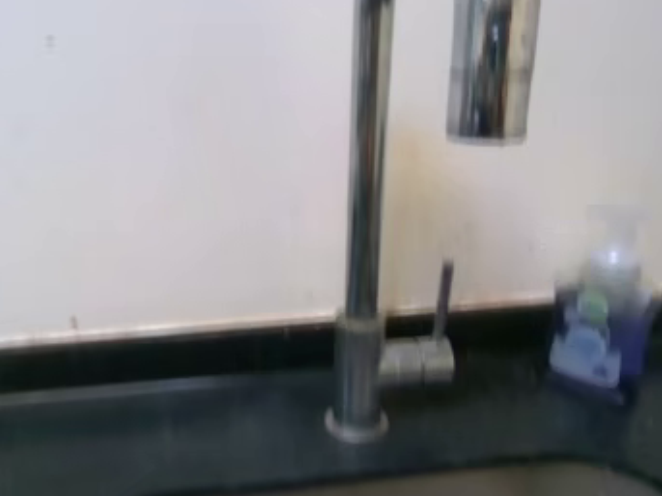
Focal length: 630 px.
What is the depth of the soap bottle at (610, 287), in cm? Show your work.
Actual span ≈ 15.1 cm
Opposite edges: (582, 390), (631, 213)
Span in pixels = √((631 − 582)² + (390 − 213)²) = 184 px
Depth = focal length × actual span / span in pixels = 630 × 15.1 / 184 = 51.7 cm
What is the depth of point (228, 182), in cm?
50.2
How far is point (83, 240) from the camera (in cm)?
50.6
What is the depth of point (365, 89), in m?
0.398
